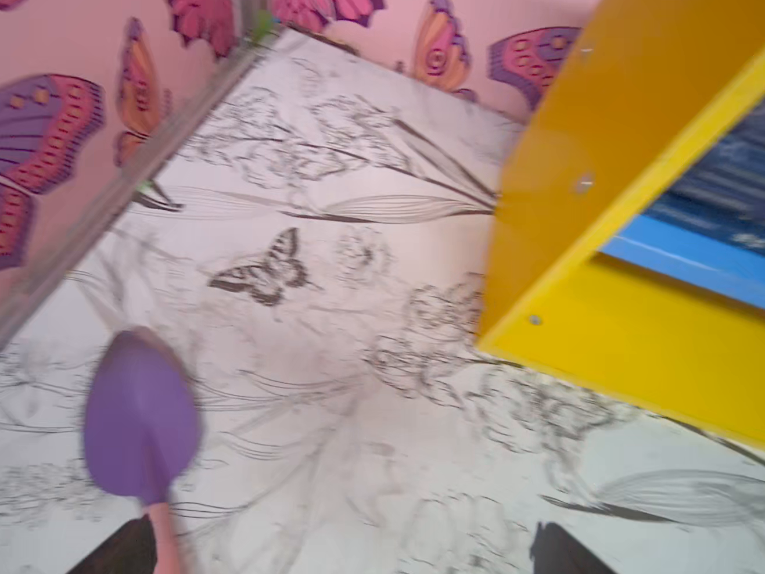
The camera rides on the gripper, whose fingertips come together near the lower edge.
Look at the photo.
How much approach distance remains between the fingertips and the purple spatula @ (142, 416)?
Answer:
14.8 cm
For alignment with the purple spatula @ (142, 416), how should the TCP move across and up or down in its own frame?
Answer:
left by 13.1 cm, down by 8.2 cm
